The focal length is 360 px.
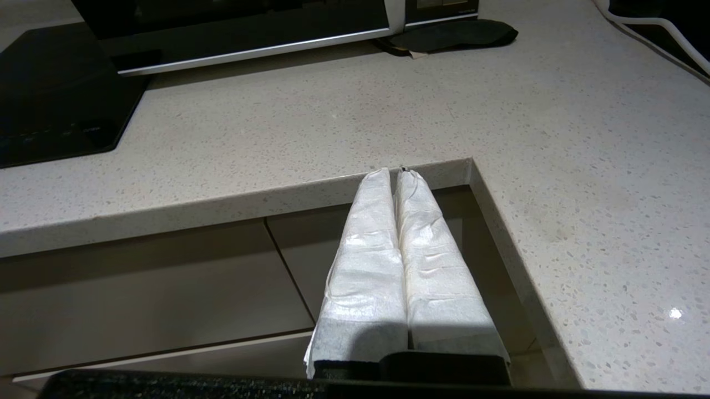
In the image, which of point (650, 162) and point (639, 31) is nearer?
point (650, 162)

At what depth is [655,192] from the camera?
0.281 meters

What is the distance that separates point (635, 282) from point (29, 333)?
0.691 m

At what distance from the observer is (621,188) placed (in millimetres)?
287

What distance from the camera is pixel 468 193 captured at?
0.356m

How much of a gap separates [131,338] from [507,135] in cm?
58.1

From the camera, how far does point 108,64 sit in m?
0.541

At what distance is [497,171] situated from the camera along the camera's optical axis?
31.7cm

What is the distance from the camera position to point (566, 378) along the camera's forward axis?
218mm

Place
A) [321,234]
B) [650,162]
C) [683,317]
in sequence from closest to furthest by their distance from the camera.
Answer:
[683,317] → [650,162] → [321,234]

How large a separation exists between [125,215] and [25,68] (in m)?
0.426

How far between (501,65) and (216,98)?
35.8 centimetres

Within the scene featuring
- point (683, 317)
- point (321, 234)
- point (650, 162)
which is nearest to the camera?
point (683, 317)

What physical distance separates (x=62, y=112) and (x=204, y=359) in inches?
16.82

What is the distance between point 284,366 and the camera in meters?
0.647

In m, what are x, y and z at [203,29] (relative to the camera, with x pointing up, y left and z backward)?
(0.211, 0.188, -0.440)

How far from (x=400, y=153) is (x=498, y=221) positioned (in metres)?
0.112

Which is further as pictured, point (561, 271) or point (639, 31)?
point (639, 31)

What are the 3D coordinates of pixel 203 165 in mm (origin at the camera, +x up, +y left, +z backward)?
(36, 161, -380)

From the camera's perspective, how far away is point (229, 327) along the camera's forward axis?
537mm

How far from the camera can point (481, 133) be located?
351 mm

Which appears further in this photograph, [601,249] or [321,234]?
[321,234]

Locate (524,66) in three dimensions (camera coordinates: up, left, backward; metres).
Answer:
(0.157, -0.198, -0.416)
